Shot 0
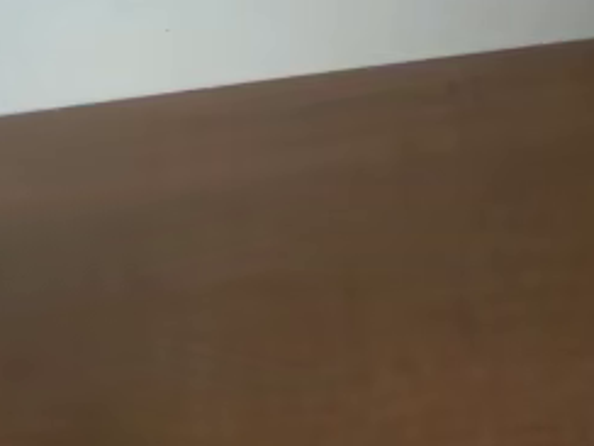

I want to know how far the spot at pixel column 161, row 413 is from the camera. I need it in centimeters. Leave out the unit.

34.6

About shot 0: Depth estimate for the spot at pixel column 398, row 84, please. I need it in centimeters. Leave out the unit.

59.2

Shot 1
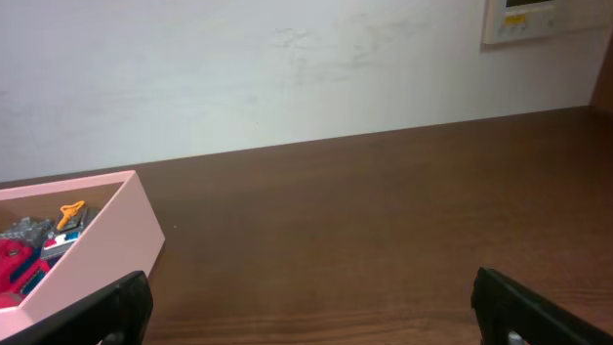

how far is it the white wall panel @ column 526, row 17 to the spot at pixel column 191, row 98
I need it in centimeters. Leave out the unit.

60.6

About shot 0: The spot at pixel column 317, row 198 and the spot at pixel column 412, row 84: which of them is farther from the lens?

spot at pixel column 412, row 84

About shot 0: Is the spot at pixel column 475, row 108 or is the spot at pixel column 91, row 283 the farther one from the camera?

spot at pixel column 475, row 108

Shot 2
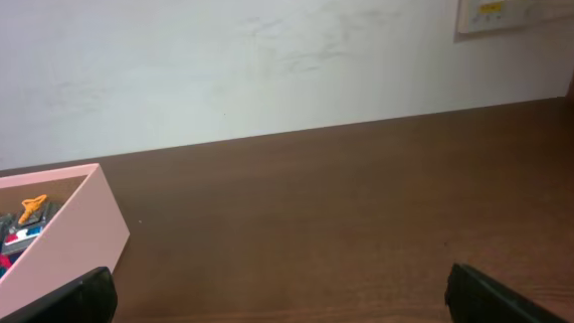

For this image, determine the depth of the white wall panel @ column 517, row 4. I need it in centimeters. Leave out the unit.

54.3

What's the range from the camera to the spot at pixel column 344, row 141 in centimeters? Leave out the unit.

56.7

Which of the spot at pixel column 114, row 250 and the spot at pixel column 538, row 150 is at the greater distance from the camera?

spot at pixel column 538, row 150

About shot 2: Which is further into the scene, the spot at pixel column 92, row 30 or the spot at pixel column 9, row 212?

spot at pixel column 92, row 30

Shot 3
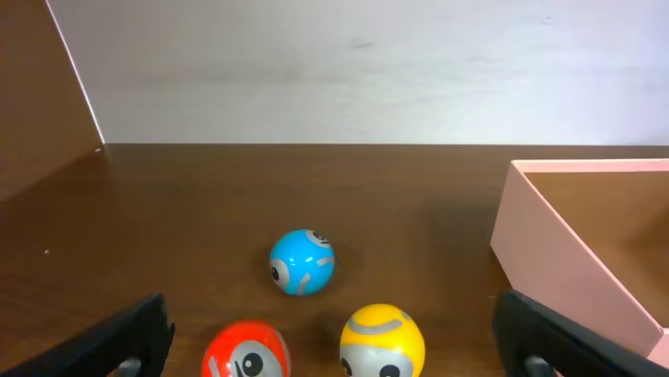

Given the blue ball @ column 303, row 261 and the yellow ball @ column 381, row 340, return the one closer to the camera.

yellow ball

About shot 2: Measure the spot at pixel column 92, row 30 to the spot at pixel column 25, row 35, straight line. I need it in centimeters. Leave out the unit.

11.3

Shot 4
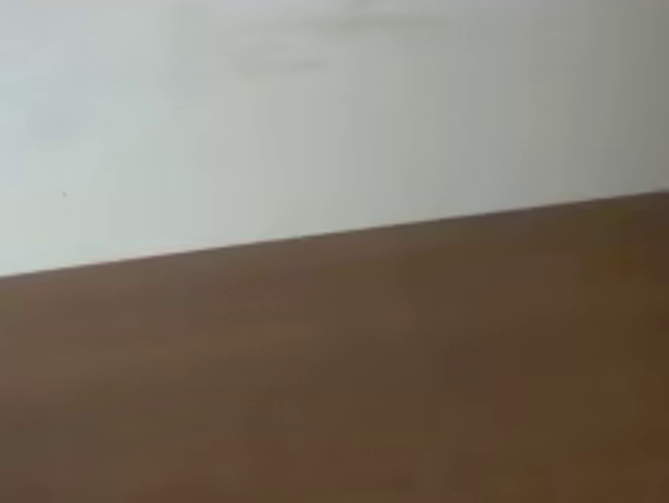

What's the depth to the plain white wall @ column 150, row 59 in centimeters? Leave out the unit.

58.1

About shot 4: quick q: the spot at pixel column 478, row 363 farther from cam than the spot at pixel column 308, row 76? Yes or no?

No.

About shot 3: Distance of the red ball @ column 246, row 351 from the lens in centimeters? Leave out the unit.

20.8

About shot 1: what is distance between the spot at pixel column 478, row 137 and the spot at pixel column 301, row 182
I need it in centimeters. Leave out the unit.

32.7

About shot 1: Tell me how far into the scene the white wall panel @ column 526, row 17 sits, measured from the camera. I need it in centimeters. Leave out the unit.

54.0

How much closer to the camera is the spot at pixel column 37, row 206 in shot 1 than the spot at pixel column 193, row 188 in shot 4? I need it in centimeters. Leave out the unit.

25.0

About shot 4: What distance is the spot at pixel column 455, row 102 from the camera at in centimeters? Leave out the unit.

62.6

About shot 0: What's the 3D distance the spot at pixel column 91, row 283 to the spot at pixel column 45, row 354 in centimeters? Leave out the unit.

5.3

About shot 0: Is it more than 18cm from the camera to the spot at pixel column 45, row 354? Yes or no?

Yes.

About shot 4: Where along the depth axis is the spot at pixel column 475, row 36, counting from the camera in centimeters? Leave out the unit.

61.2

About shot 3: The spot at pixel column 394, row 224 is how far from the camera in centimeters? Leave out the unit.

41.5

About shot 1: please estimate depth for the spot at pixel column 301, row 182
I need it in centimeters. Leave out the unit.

49.6

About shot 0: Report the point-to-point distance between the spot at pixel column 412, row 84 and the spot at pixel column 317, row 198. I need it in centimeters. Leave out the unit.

16.6

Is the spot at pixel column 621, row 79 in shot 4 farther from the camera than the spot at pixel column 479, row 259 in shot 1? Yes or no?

Yes.

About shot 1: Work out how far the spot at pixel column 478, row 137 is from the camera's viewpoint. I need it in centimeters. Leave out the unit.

55.8

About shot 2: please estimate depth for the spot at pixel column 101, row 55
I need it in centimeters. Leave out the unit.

54.3

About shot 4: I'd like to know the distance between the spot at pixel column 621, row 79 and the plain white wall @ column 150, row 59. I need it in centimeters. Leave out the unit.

30.1

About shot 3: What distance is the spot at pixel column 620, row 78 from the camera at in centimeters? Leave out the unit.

53.1

